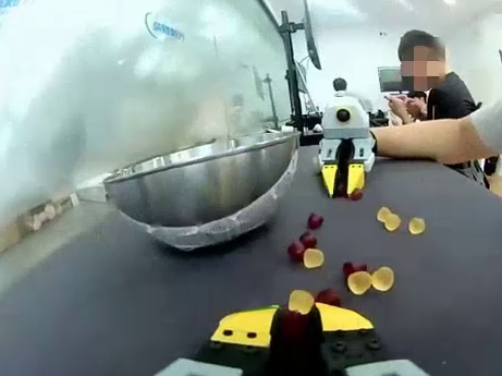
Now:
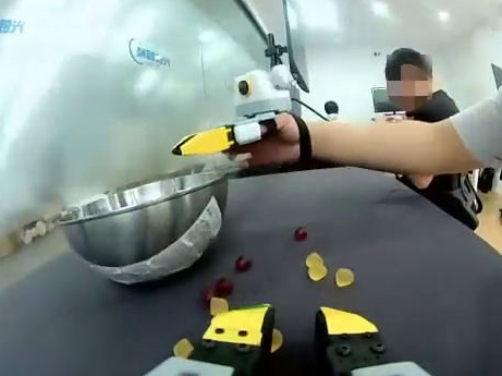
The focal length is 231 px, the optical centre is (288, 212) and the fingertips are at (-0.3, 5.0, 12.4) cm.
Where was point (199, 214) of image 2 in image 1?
[284, 166]
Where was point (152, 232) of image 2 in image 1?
[226, 186]
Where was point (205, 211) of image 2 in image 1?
[290, 164]
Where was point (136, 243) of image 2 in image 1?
[204, 199]
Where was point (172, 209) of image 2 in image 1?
[251, 162]
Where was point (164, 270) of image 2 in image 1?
[243, 228]
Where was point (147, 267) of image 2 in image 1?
[229, 224]
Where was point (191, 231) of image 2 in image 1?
[278, 184]
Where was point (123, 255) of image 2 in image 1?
[187, 214]
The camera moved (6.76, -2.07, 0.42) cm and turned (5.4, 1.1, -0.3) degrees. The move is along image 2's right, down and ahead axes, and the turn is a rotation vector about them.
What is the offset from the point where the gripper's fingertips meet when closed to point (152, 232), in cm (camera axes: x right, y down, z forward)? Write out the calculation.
Same point in image 1: (226, 186)
Lens distortion: too large to triangulate
Depth by eye ≈ 14.8 cm
Right of the camera ≈ -9.9 cm
Down from the camera ≈ 1.5 cm
From the fingertips = (right, down, depth) − fingertips = (-9.9, 1.5, 14.8) − (-0.3, 5.0, 12.4) = (-9.6, -3.5, 2.4) cm
If I closed now, would that point be between the fingertips? no
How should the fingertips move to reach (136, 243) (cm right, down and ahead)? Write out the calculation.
Same point in image 1: (204, 199)
Lens distortion: too large to triangulate
Depth by eye ≈ 14.3 cm
Right of the camera ≈ -11.2 cm
Down from the camera ≈ 2.3 cm
From the fingertips = (right, down, depth) − fingertips = (-11.2, 2.3, 14.3) − (-0.3, 5.0, 12.4) = (-10.9, -2.7, 1.9) cm
If I closed now, would that point be between the fingertips? no
